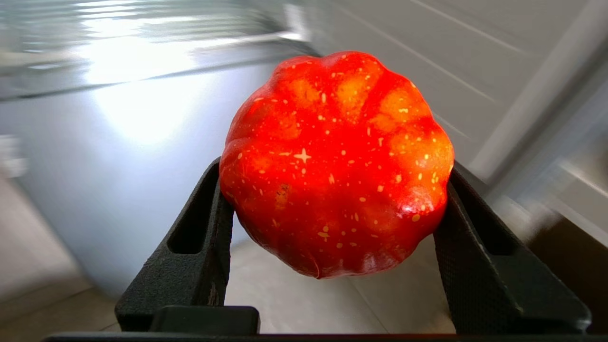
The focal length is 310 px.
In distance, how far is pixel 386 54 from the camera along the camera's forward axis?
44.0 centimetres

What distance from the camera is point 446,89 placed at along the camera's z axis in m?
0.382

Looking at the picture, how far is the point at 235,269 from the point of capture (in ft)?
3.514

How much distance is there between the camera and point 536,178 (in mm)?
331

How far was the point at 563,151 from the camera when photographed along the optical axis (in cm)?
30.7

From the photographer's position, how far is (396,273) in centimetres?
114.6
